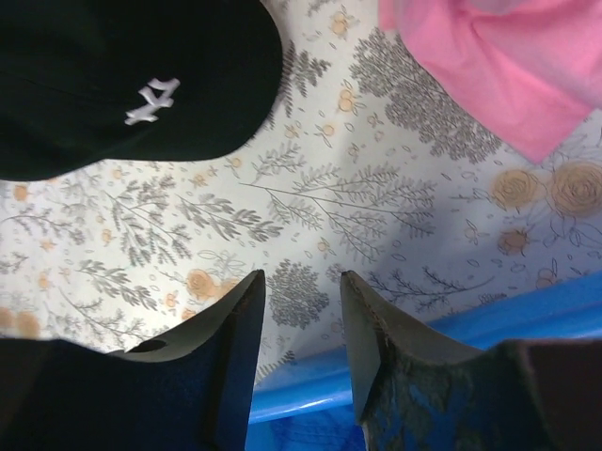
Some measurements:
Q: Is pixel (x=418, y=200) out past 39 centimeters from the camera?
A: No.
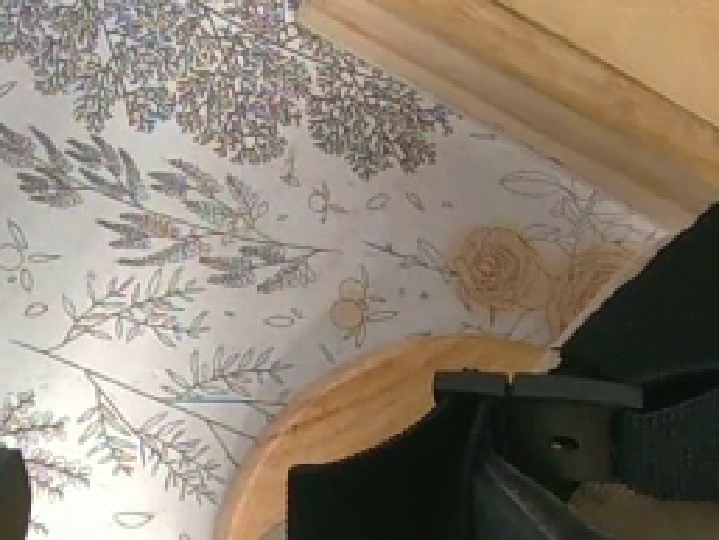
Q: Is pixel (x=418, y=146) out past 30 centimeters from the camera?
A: Yes.
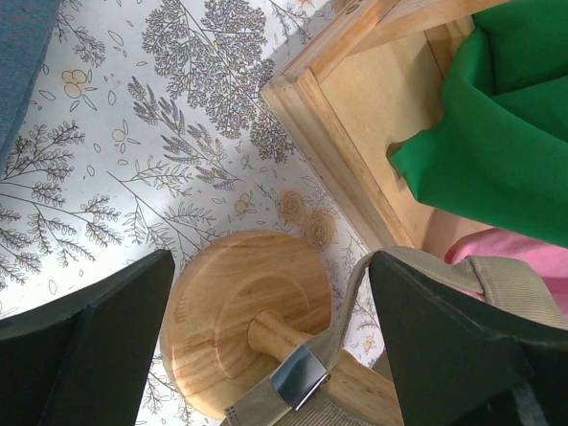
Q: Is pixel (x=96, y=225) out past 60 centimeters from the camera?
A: No.
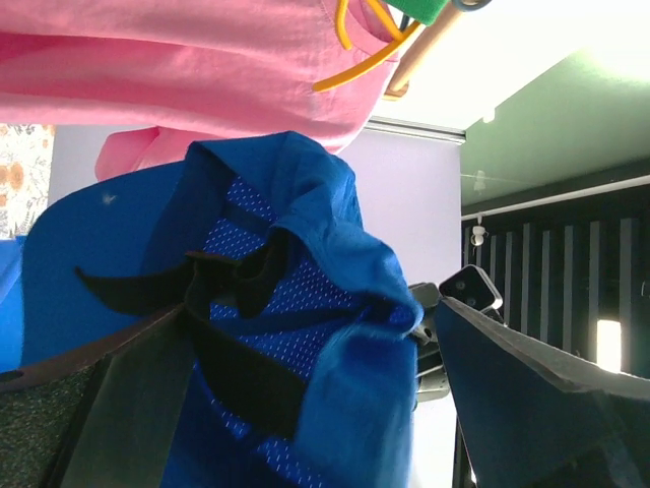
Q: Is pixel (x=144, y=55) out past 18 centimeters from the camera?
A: Yes.
